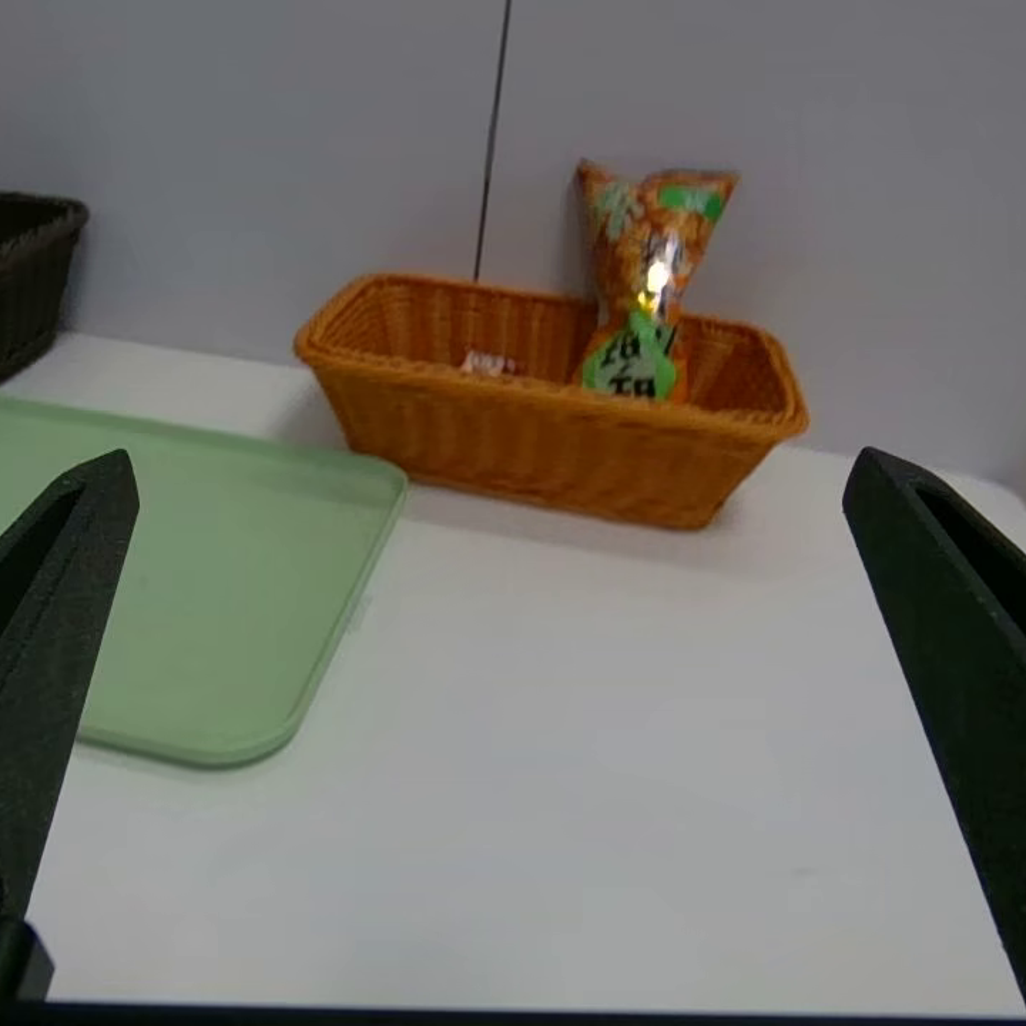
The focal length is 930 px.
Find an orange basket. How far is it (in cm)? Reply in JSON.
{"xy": [517, 436], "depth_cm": 53.1}
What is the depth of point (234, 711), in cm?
39.0
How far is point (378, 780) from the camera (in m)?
0.366
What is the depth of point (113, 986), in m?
0.281
